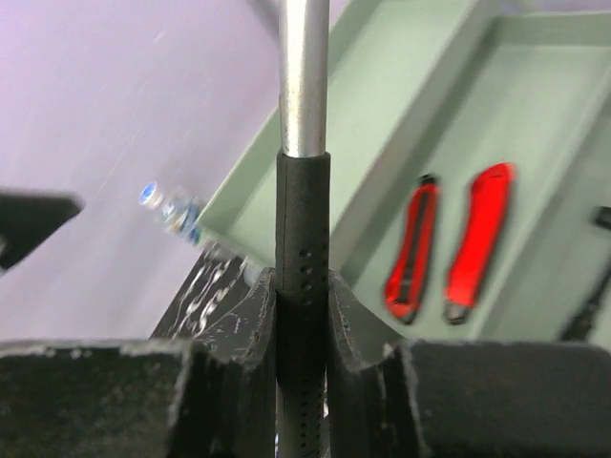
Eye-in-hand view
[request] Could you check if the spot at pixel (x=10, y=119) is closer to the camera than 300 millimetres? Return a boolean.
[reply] False
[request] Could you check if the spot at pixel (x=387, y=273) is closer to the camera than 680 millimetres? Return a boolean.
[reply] True
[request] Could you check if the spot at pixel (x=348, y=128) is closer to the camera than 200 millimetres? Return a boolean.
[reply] False
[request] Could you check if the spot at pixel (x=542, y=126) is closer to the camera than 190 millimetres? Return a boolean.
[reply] False
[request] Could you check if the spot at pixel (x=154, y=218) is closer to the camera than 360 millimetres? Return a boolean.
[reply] False
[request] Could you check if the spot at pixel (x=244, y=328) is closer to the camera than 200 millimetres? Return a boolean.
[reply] True
